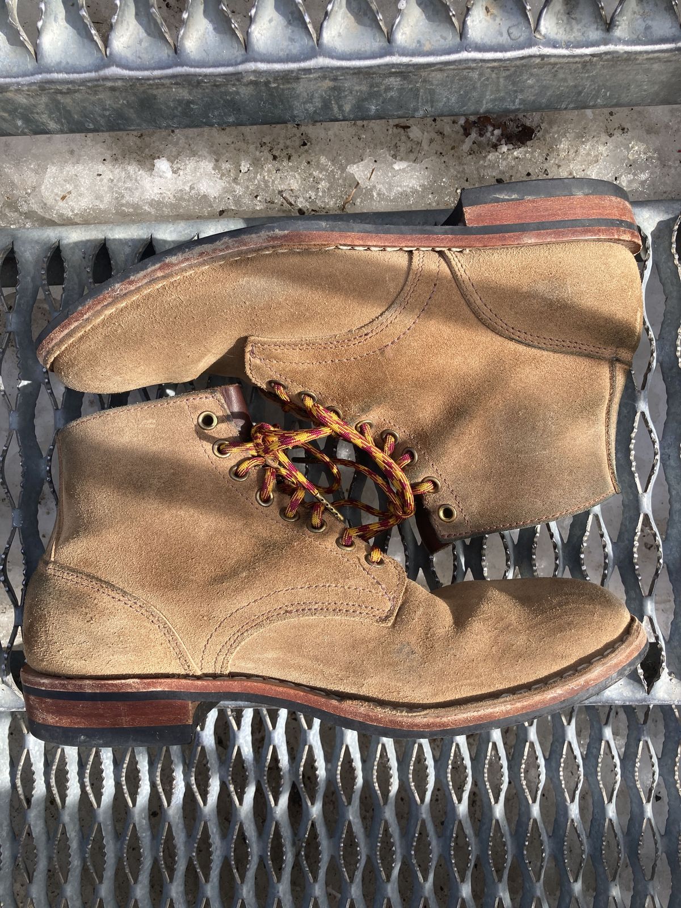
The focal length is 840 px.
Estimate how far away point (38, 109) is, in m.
0.408
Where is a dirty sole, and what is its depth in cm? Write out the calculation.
Location: (199, 696)
Edges: (31, 714), (644, 655)
Size in pixels = sqrt((644 - 31)**2 + (714 - 655)**2) = 616 px
Physical size ~ 29.8 cm
Distance = focal length * physical size / size in pixels = 840 * 29.8 / 616 = 40.6 cm
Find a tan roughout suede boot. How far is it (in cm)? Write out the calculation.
Location: (272, 599)
Edges: (45, 554), (630, 667)
Size in pixels = sqrt((630 - 45)**2 + (667 - 554)**2) = 596 px
Physical size ~ 29.2 cm
Distance = focal length * physical size / size in pixels = 840 * 29.2 / 596 = 41.2 cm
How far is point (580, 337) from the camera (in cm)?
40.9
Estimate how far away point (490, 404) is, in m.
0.420
